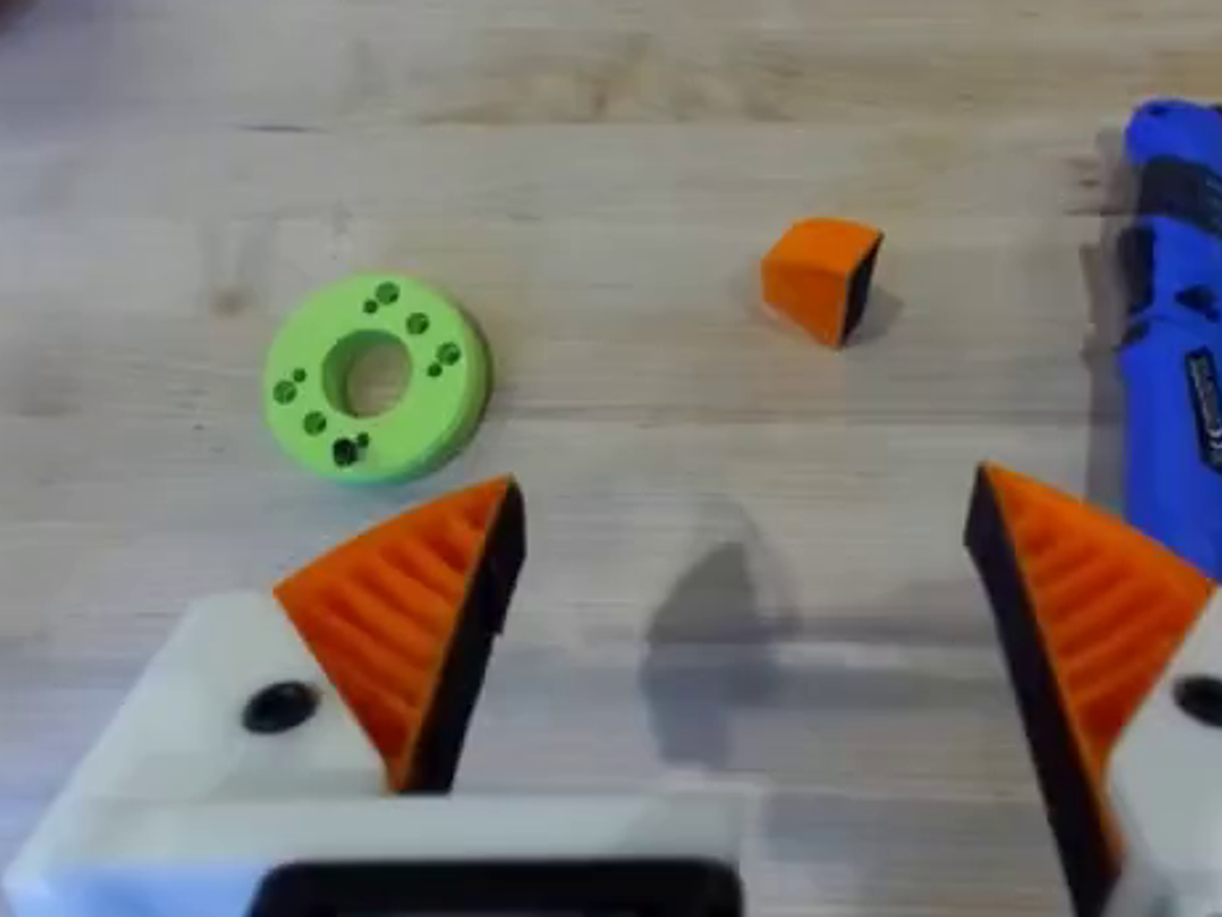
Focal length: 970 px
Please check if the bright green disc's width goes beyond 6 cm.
yes

